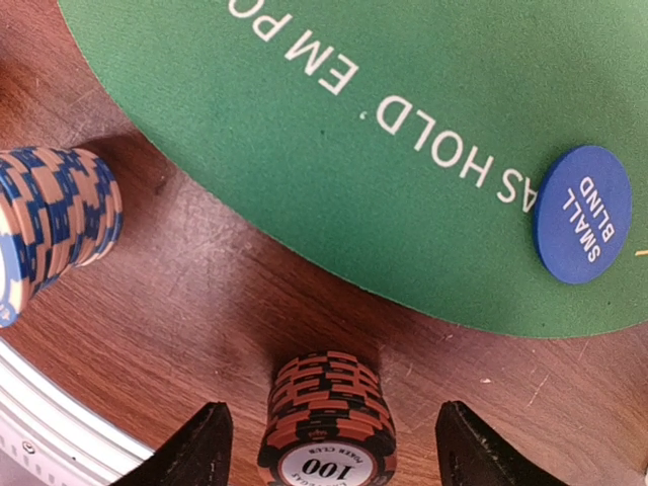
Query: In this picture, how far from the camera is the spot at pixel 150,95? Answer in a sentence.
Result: The camera sees the spot at pixel 150,95 at a depth of 3.4in.
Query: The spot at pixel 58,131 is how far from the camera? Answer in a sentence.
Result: The camera is separated from the spot at pixel 58,131 by 3.5in.
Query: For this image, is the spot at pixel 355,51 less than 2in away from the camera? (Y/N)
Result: N
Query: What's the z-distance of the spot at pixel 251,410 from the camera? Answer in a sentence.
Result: The distance between the lens and the spot at pixel 251,410 is 4.7in.
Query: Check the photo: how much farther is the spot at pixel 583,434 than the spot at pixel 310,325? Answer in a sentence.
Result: Subtracting the depth of the spot at pixel 310,325 from that of the spot at pixel 583,434 gives 1.1in.
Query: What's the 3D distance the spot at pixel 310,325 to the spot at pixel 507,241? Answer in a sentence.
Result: The straight-line distance between the spot at pixel 310,325 and the spot at pixel 507,241 is 2.7in.
